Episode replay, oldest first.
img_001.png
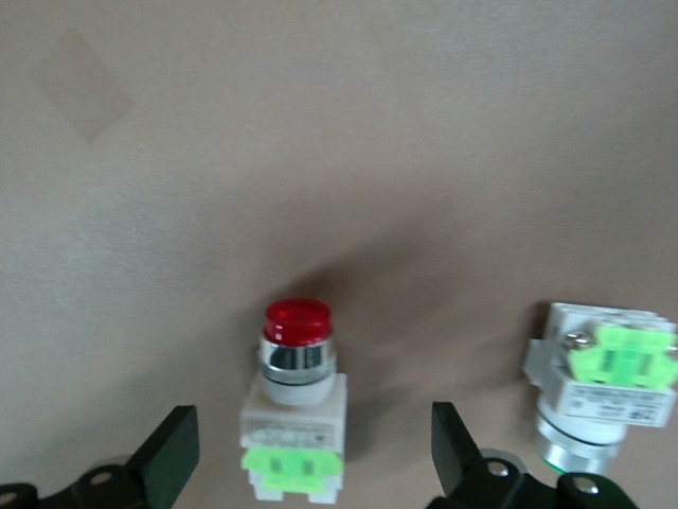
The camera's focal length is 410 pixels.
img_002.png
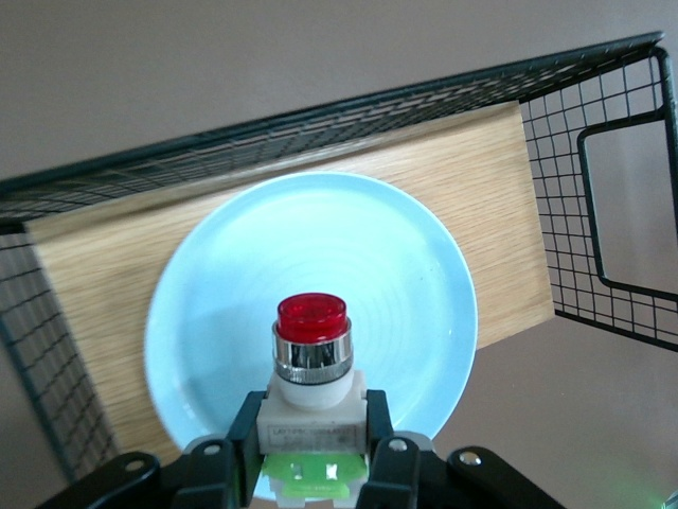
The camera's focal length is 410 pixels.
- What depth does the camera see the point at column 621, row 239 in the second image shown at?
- Close to 20.1in.
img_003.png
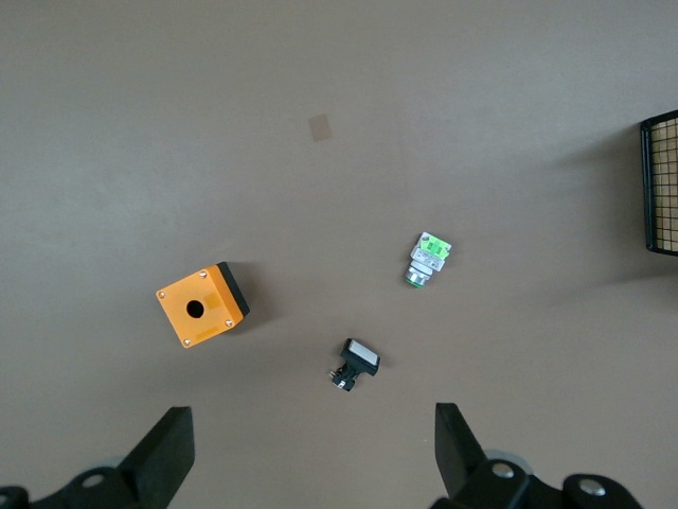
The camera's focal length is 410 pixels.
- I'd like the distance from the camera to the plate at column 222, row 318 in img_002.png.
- It's 8.9in away.
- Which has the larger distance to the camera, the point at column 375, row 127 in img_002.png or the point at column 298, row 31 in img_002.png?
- That's the point at column 298, row 31 in img_002.png.
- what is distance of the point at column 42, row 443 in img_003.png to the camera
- 23.5in from the camera.
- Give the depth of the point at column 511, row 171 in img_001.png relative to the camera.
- Approximately 5.6in.
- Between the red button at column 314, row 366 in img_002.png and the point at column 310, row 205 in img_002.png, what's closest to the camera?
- That's the red button at column 314, row 366 in img_002.png.
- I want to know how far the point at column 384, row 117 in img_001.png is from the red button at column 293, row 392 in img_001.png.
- Roughly 3.9in.
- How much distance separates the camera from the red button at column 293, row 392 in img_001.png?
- The red button at column 293, row 392 in img_001.png sits about 5.7in away.
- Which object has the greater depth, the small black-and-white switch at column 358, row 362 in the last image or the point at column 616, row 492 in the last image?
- The small black-and-white switch at column 358, row 362 in the last image is deeper.
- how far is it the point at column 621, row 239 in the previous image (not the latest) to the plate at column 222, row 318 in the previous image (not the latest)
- It comes to 20.0in.
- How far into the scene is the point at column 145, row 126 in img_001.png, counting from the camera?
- The point at column 145, row 126 in img_001.png sits about 5.6in away.
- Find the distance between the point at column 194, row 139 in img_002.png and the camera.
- Roughly 5.0in from the viewpoint.
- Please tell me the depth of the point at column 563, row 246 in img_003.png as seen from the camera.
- 20.1in, roughly.
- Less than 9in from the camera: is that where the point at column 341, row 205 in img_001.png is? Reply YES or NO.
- YES.
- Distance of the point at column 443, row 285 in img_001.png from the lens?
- Around 6.1in.
